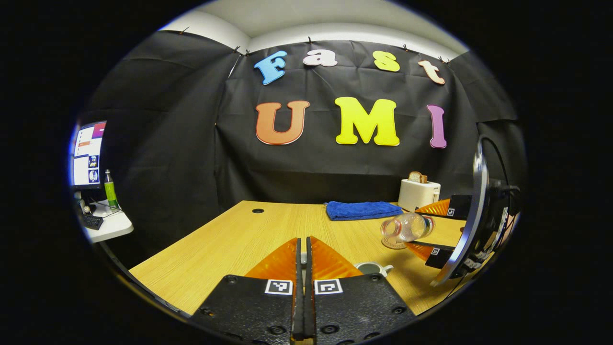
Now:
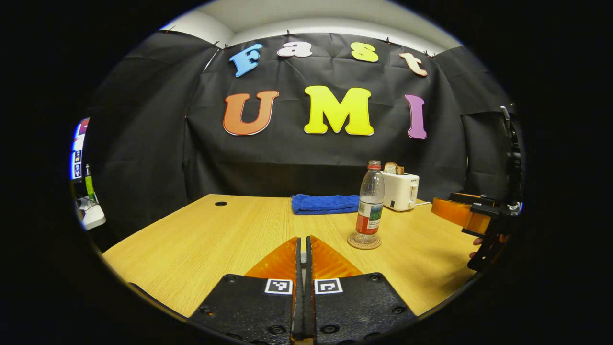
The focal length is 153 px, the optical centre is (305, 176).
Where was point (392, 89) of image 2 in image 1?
[415, 99]
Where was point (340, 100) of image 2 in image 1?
[368, 112]
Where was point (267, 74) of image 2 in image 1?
[296, 83]
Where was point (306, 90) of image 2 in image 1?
[336, 101]
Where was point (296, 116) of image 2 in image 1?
[327, 126]
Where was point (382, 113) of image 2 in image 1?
[406, 124]
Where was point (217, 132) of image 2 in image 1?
[250, 141]
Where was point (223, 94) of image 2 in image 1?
[253, 102]
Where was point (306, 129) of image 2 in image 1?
[338, 140]
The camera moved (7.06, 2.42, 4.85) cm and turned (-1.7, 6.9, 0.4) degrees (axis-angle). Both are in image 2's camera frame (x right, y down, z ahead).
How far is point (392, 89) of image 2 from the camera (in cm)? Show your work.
Same point in image 1: (415, 99)
Lens distortion: too large to triangulate
Estimated depth: about 64.4 cm
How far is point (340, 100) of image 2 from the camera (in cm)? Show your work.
Same point in image 1: (368, 112)
Lens distortion: too large to triangulate
Estimated depth: about 68.2 cm
